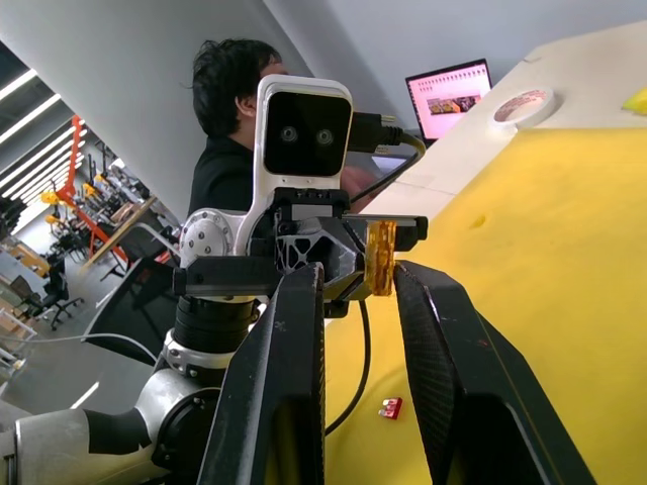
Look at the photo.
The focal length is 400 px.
Q: Camera-wise, pixel (x=254, y=45) or pixel (x=260, y=170), which is closer? Tell me briefly.
A: Pixel (x=260, y=170) is the nearer one.
Q: Camera-wise, pixel (x=217, y=216) or pixel (x=349, y=132), which is closer? Tell me briefly.
A: Pixel (x=349, y=132) is the nearer one.
Q: Camera-wise, pixel (x=220, y=62) or pixel (x=561, y=118), which is closer? Tell me briefly.
A: Pixel (x=561, y=118) is the nearer one.
Q: distance from camera to pixel (x=444, y=277)? Tell me briefly.
A: Roughly 0.084 metres.
